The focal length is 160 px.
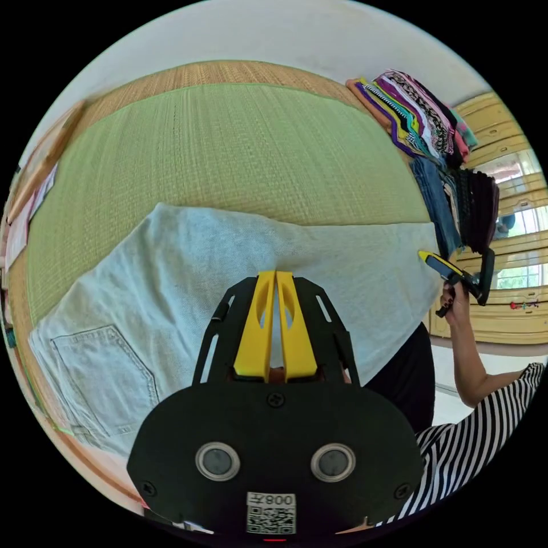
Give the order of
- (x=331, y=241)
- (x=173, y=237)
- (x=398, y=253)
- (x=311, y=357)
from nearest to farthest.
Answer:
(x=311, y=357) < (x=173, y=237) < (x=331, y=241) < (x=398, y=253)

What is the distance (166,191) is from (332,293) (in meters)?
0.29

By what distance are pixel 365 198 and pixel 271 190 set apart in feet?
0.69

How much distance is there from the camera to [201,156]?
0.19 metres

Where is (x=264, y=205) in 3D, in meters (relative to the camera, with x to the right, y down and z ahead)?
(-0.020, -0.110, 0.220)

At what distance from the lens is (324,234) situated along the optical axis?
0.23m

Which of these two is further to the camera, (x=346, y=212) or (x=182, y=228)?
(x=346, y=212)

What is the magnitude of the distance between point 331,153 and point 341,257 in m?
0.24

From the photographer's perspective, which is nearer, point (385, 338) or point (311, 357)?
point (311, 357)

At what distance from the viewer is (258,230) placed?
0.19 m

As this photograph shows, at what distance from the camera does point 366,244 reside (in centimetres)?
26.1

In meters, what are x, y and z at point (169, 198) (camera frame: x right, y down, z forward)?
(-0.153, -0.115, 0.179)

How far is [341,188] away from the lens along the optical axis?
26.9cm

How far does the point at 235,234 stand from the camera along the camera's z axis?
0.18m

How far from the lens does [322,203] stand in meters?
0.25

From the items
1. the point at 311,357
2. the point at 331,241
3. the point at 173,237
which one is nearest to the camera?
the point at 311,357

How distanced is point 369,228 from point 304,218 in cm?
14.0

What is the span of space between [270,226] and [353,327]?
0.20m

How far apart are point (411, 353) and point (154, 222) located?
0.56m

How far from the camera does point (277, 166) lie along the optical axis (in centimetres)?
23.0

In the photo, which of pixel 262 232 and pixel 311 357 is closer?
pixel 311 357

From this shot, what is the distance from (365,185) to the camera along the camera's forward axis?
29.4cm

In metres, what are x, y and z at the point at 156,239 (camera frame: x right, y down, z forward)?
(-0.146, -0.049, 0.157)
